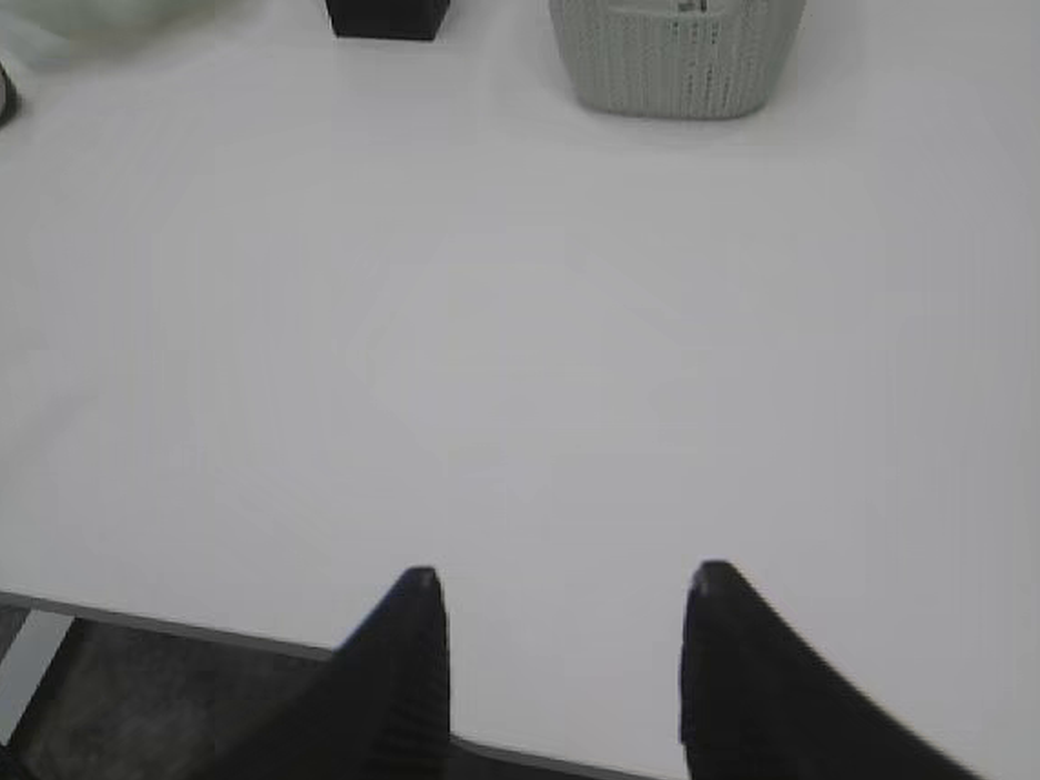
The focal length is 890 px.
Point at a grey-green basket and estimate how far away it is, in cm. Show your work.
Position in the image: (640, 59)
Edge pixels: (563, 59), (785, 59)
Apparent size = 785 - 563 = 222 px
True size: about 12.9 cm
Depth = focal length * true size / apparent size = 890 * 12.9 / 222 = 51.7 cm
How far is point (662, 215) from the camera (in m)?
0.499
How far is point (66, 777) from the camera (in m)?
1.133
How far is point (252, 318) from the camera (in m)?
0.469
